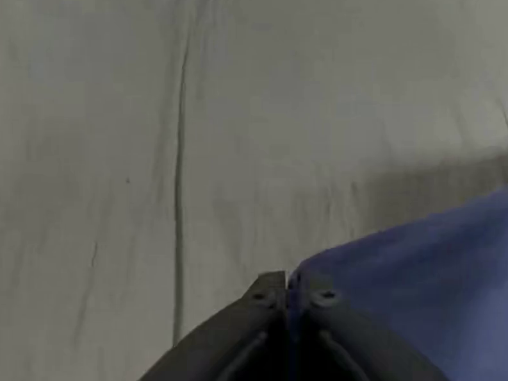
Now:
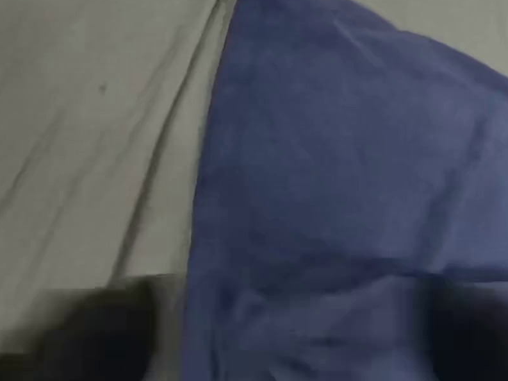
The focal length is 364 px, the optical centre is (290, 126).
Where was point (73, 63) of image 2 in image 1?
[100, 172]
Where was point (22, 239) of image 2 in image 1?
[110, 303]
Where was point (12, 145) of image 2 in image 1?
[82, 244]
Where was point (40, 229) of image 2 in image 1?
[119, 292]
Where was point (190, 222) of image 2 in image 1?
[218, 250]
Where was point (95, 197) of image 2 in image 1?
[148, 257]
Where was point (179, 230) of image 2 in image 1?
[212, 258]
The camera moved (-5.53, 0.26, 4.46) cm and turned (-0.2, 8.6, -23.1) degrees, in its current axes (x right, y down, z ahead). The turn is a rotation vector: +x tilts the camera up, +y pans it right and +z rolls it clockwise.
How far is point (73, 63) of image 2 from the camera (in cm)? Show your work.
In image 1: (100, 172)
Lens distortion: too large to triangulate
Depth by eye ≈ 15.8 cm
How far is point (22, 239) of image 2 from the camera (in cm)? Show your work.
In image 1: (110, 303)
Lens distortion: too large to triangulate
Depth by eye ≈ 12.0 cm
